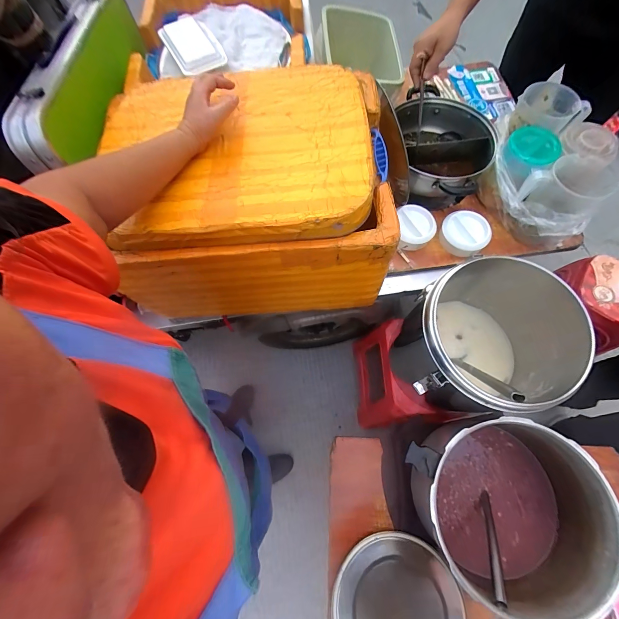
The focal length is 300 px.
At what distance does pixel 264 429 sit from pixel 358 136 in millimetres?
1119

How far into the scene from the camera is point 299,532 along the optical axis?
46.35 inches

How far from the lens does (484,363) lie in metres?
0.793

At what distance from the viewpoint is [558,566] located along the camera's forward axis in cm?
60.6

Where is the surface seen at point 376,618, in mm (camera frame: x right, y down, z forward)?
(150, 690, 680)

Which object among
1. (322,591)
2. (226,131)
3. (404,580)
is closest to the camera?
(226,131)

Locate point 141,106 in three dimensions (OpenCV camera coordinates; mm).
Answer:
(-338, -408, 613)

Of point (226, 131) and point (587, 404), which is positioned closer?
point (226, 131)

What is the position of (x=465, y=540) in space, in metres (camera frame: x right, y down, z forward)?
(0.343, 0.507, 0.667)

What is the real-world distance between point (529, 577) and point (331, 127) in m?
0.982

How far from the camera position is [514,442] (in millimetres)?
768

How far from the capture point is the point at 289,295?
2.249 feet

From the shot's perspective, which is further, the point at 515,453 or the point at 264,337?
the point at 264,337

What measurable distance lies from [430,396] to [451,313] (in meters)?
0.239

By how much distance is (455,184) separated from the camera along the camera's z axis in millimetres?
793

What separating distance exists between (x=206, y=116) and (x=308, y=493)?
1273 mm

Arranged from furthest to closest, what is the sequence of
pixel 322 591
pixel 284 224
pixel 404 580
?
pixel 322 591 → pixel 404 580 → pixel 284 224

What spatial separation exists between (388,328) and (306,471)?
716 mm

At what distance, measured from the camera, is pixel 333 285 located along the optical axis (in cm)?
64.1

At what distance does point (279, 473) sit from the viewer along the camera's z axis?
119.0 centimetres

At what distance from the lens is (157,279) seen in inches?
23.40

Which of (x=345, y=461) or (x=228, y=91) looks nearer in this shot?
(x=228, y=91)

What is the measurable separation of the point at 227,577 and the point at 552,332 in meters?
0.937
